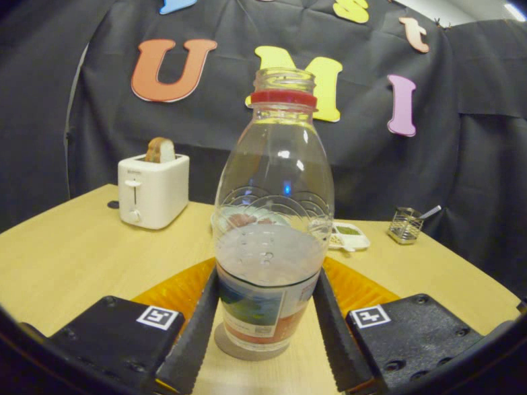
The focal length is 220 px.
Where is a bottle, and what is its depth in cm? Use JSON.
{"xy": [272, 223], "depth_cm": 9.5}
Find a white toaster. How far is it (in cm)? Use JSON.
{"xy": [152, 182], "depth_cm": 39.2}
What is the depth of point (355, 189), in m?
0.791
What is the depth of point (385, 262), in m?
0.390
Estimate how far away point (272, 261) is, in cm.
9.5
